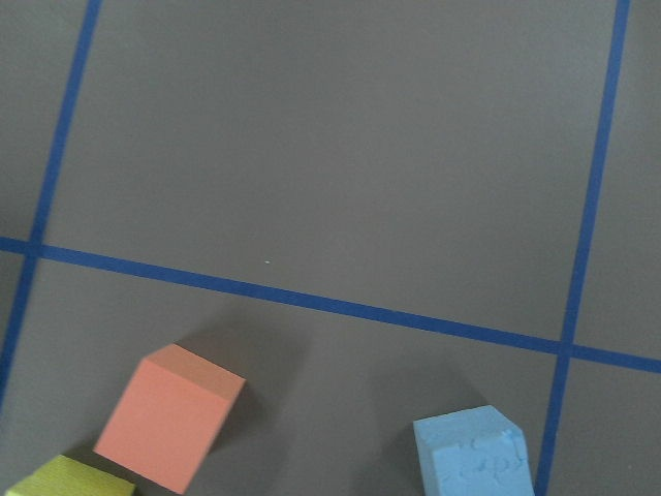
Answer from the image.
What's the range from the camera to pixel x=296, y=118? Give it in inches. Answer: 14.0in
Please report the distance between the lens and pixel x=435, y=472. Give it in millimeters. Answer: 296mm
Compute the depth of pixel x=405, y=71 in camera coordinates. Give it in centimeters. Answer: 36.1cm
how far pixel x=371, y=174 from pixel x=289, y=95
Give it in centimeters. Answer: 8.4cm
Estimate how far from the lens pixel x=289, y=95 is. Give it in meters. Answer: 0.357m
